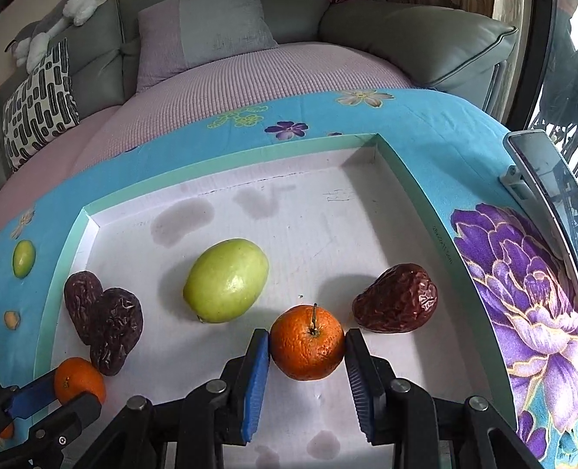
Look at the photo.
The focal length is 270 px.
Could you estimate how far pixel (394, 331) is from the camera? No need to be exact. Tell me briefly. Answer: 11 cm, roughly.
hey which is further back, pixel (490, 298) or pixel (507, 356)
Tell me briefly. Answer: Pixel (490, 298) is the more distant one.
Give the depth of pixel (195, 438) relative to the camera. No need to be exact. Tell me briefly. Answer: The camera is 5 cm from pixel (195, 438).
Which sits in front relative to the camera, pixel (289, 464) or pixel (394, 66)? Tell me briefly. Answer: Pixel (289, 464), by the look of it.
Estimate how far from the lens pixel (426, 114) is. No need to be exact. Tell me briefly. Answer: It's about 28 cm away.
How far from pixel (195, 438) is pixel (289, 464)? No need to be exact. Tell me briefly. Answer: Approximately 8 cm.
